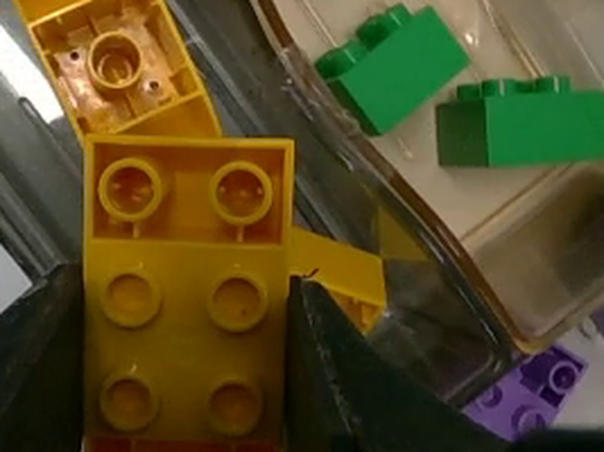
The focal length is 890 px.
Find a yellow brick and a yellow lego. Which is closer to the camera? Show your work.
Yellow brick: at (188, 215), depth ≈ 14.1 cm
Yellow lego: at (98, 19), depth ≈ 20.6 cm
Comparison: 14.1 < 20.6
Closer to the camera: yellow brick
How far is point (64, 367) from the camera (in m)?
0.117
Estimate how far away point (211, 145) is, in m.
0.139
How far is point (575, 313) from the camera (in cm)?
20.4
